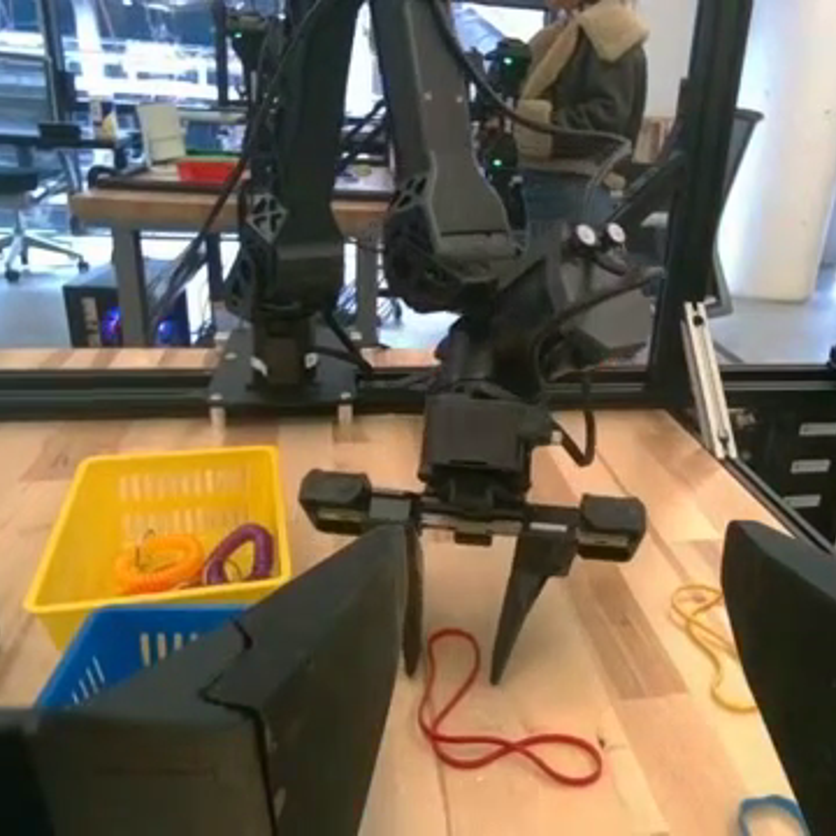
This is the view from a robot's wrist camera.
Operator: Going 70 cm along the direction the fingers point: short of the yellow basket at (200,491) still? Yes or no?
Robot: no
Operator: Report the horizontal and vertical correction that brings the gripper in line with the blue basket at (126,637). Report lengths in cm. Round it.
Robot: Go 18 cm to the left and 14 cm down.
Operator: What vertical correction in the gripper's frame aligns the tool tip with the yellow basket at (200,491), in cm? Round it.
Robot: For the arm to point straight at the yellow basket at (200,491), its up/down shift in the gripper's own frame is 14 cm down.
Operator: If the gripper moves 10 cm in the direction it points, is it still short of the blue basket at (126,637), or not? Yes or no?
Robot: yes
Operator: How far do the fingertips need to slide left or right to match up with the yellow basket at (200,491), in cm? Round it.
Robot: Roughly 20 cm to the left for the yellow basket at (200,491).
